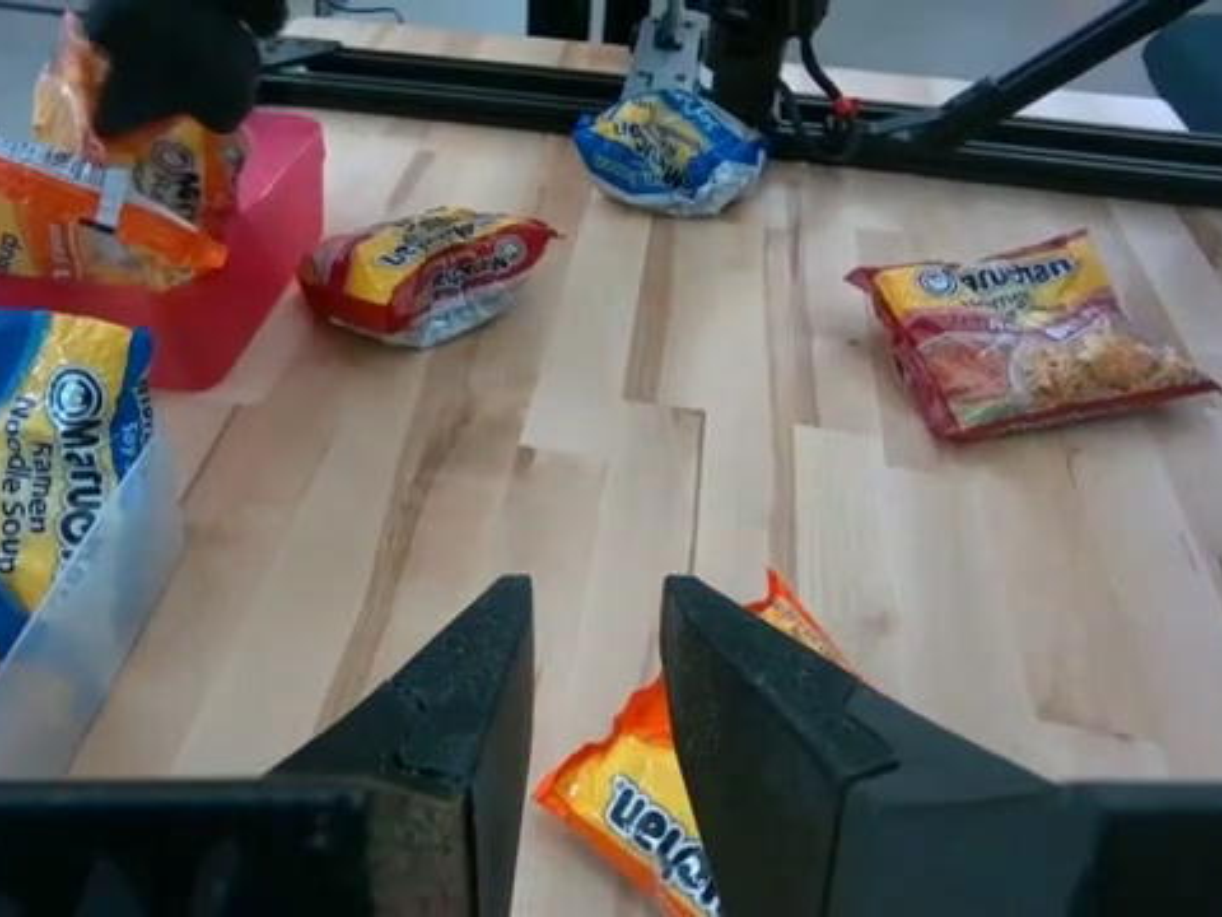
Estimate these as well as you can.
Check which of the orange packet near (39, 212) and the red-yellow Maruchan packet near (614, 790) is farther from the camera.
(a) the red-yellow Maruchan packet (b) the orange packet
Answer: b
Width of the crinkly blue-and-yellow soy sauce packet near (673, 154) greater than 20 centimeters?
(a) No (b) Yes
Answer: a
